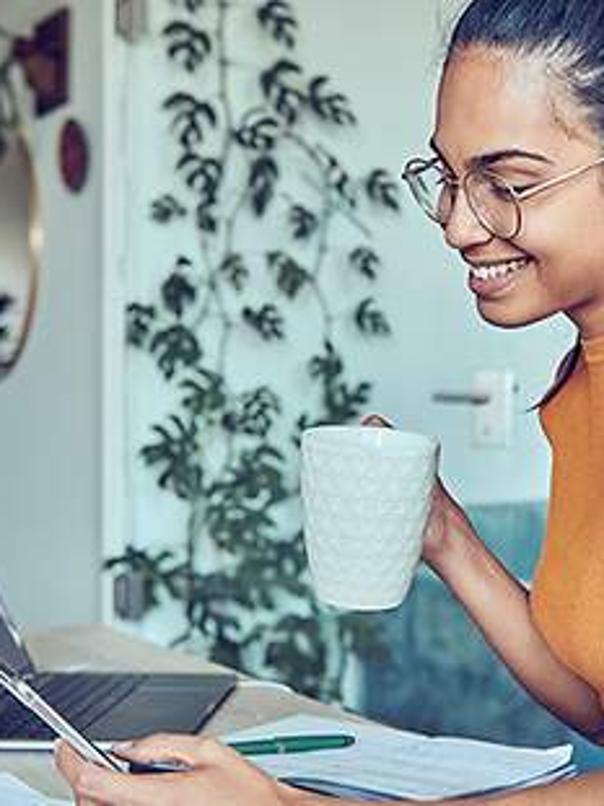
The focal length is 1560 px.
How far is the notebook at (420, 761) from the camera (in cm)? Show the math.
Edge pixels: (225, 737), (559, 777)
Physical size across the view ≈ 25.3 cm
Size in the image = sqrt((559 - 225)^2 + (777 - 737)^2) = 336 px
Depth = focal length * physical size / size in the image = 1560 * 25.3 / 336 = 117.5 cm
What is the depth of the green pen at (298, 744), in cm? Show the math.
Edge pixels: (231, 747), (354, 740)
Physical size across the view ≈ 9.8 cm
Size in the image = sqrt((354 - 231)^2 + (747 - 740)^2) = 123 px
Depth = focal length * physical size / size in the image = 1560 * 9.8 / 123 = 124.3 cm
